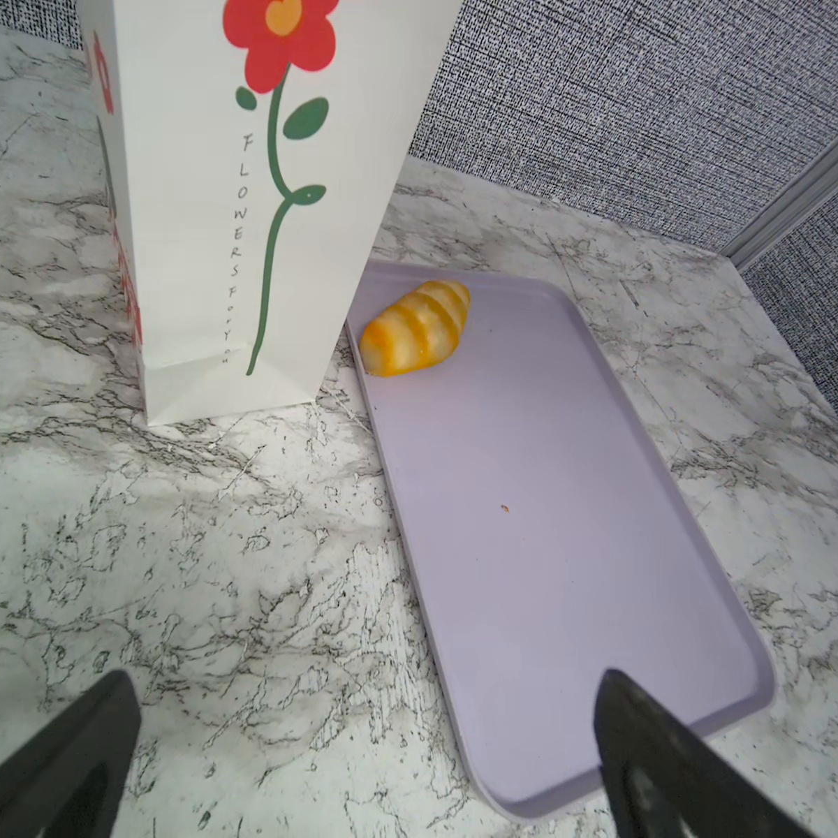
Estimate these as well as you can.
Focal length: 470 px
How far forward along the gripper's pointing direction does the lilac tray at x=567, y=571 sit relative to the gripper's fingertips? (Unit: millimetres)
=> 191 mm or so.
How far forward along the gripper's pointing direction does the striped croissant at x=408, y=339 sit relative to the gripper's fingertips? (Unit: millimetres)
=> 280 mm or so.
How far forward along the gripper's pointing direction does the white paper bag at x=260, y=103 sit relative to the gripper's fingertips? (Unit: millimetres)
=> 133 mm or so.
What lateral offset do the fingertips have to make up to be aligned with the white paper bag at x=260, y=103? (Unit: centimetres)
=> About 3 cm to the left.
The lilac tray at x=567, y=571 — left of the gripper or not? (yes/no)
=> No.
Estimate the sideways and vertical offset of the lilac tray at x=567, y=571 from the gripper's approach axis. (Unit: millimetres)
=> Go 148 mm to the right and 145 mm down.
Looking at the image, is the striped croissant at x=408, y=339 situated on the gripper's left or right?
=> The answer is right.
